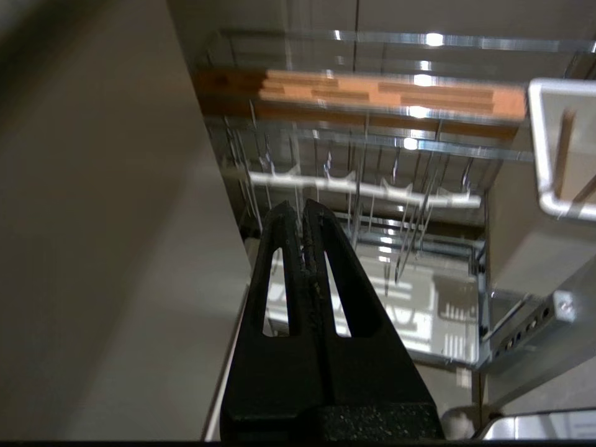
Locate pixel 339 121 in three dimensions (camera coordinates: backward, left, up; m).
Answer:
(-0.460, -0.044, 0.114)

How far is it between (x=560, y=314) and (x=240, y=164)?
43.6 centimetres

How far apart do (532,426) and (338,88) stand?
0.51 meters

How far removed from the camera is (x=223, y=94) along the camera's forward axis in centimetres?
47.5

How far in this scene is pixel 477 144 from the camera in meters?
0.44

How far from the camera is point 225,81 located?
1.596ft

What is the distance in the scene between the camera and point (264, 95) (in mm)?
465

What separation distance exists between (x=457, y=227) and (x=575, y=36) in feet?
1.58

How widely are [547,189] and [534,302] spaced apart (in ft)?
0.93

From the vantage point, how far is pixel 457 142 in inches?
17.56

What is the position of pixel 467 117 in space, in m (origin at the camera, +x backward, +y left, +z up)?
(-0.423, -0.169, 0.107)

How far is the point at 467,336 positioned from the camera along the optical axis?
2.522 ft

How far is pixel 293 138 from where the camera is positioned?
500 mm

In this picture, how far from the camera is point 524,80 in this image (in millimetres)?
591

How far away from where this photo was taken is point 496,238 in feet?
1.62

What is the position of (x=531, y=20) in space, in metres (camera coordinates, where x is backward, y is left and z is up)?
(-0.529, -0.289, 0.253)

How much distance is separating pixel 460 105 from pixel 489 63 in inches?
8.16
